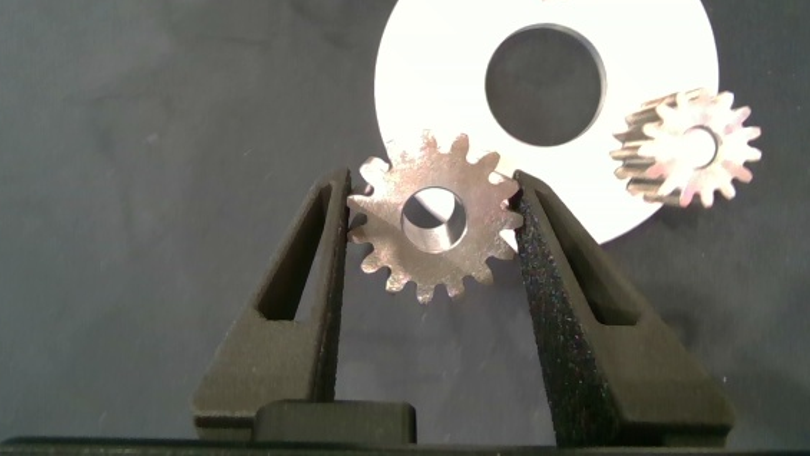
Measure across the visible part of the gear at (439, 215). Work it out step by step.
Physical span ≈ 3.7 cm
Edge pixels: (370, 243), (516, 184)
Span in the image = √((516 - 370)² + (243 - 184)²) = 157 px
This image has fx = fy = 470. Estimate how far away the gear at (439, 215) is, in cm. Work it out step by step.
Depth = focal length × physical span / span in the image = 470 × 3.7 / 157 = 11.1 cm
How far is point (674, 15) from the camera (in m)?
0.188
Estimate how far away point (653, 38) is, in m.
0.189
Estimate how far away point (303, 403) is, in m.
0.062
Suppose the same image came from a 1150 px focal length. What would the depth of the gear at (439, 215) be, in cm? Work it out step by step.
Depth = focal length × physical span / span in the image = 1150 × 3.7 / 157 = 27.1 cm
